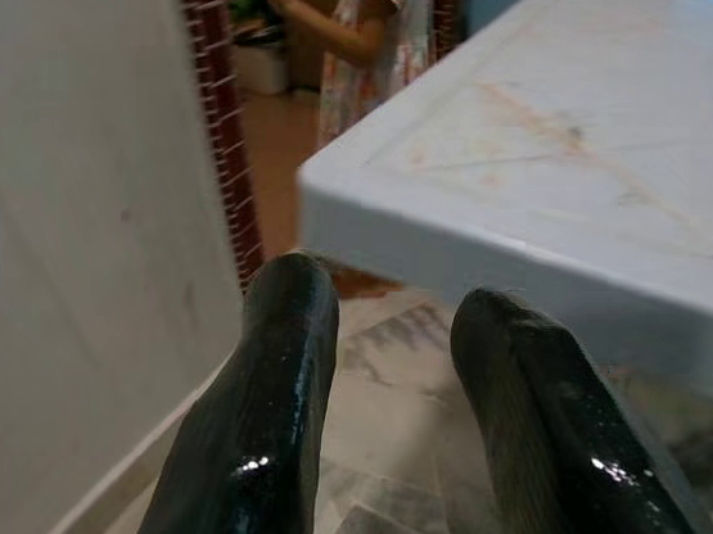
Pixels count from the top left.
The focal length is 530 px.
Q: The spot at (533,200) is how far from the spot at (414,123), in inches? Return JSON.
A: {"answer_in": 4.0}
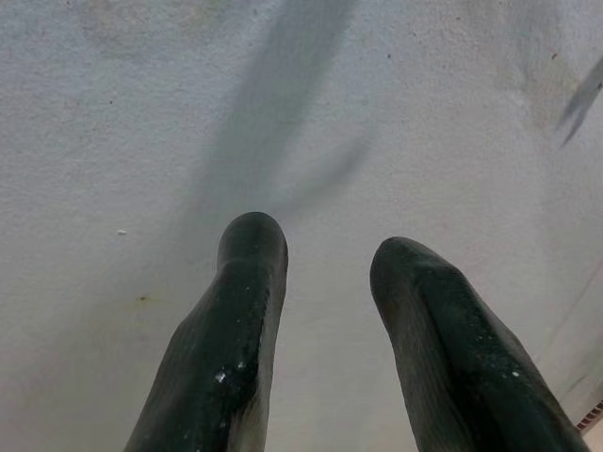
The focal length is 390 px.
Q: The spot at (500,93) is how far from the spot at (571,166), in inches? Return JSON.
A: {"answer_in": 5.3}
